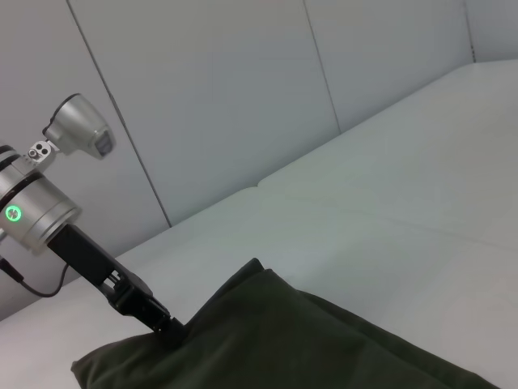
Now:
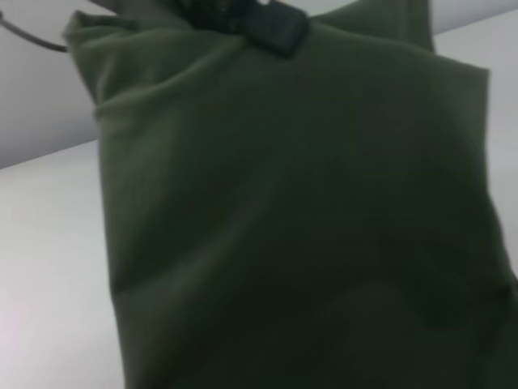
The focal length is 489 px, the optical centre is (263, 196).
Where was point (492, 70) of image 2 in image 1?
[381, 154]
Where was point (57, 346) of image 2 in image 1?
out of view
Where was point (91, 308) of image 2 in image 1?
out of view
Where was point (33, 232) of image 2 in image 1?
[22, 376]
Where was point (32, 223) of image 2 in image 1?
[21, 368]
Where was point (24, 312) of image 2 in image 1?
out of view
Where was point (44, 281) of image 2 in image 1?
out of view
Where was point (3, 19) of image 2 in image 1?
out of view
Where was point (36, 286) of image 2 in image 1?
out of view
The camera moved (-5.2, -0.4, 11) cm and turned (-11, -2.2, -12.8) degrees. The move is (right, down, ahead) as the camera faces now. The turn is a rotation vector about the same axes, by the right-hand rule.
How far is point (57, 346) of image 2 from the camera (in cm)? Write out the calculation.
Same point in image 1: out of view, so can't triangulate
Depth ≈ 32.1 cm
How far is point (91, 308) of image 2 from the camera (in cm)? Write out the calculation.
Same point in image 1: out of view, so can't triangulate
Depth ≈ 34.9 cm
